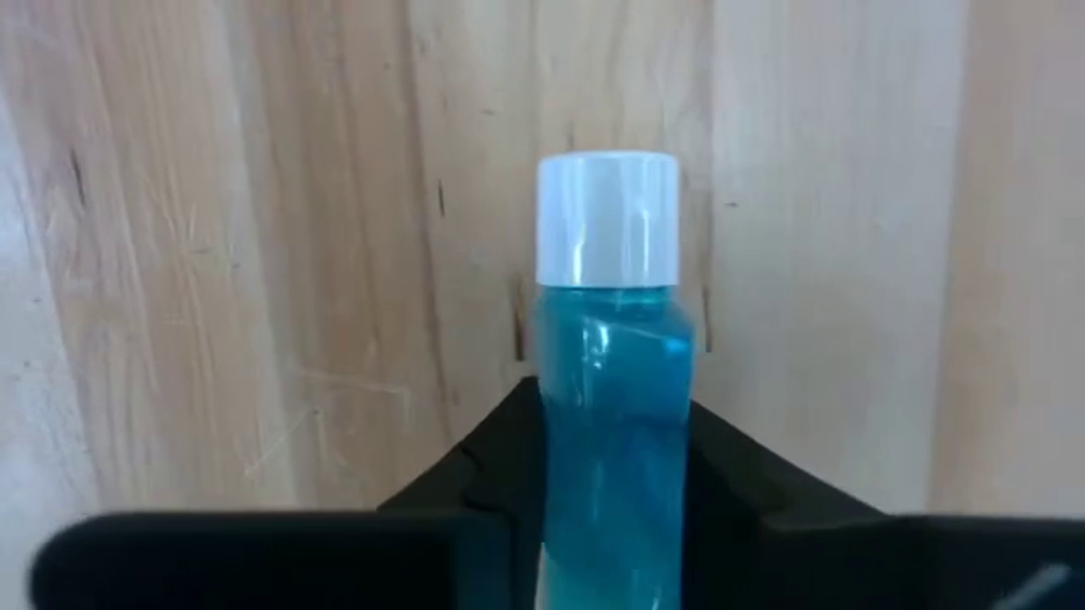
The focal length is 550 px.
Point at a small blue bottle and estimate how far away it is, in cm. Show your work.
Position in the image: (611, 390)
Endpoints: (539, 380), (690, 380)
Size in the image = 690 - 539 = 151 px
Actual size ≈ 2.4 cm
Distance = focal length * actual size / size in the image = 550 * 2.4 / 151 = 8.7 cm
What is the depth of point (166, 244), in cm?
10.5
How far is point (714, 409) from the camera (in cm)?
10.7
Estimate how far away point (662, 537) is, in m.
0.09
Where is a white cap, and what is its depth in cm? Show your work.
Position in the image: (607, 217)
Endpoints: (536, 219), (678, 219)
Size in the image = 678 - 536 = 142 px
Actual size ≈ 2.4 cm
Distance = focal length * actual size / size in the image = 550 * 2.4 / 142 = 9.3 cm
